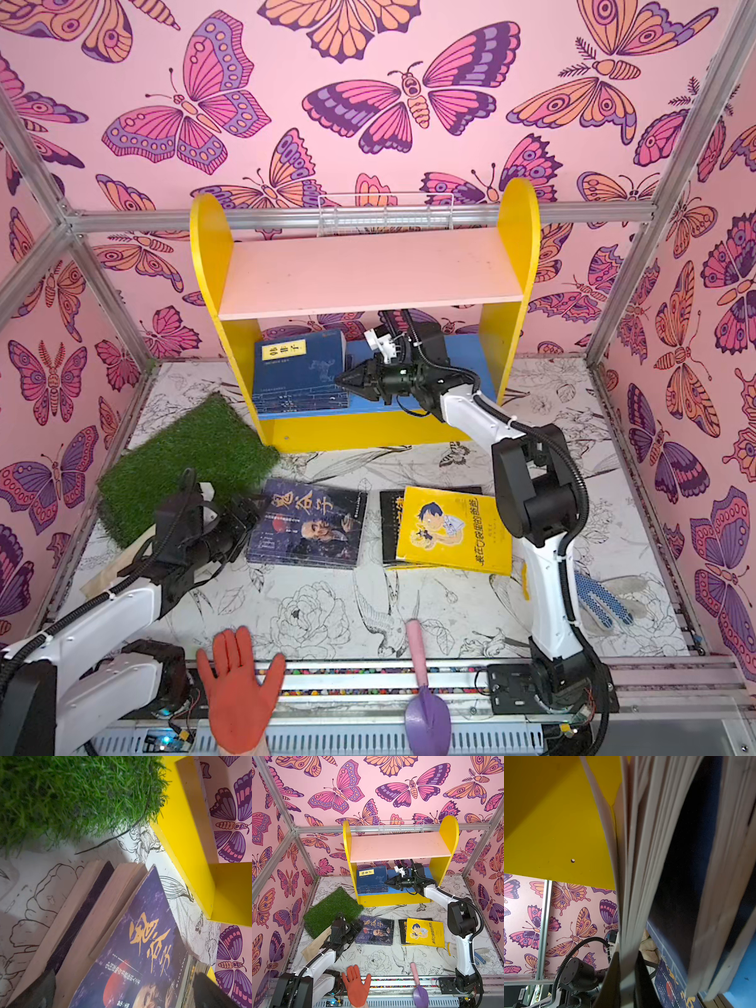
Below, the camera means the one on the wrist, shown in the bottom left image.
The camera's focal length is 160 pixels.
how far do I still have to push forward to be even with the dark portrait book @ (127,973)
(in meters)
0.03 meters
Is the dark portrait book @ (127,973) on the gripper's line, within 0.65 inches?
no
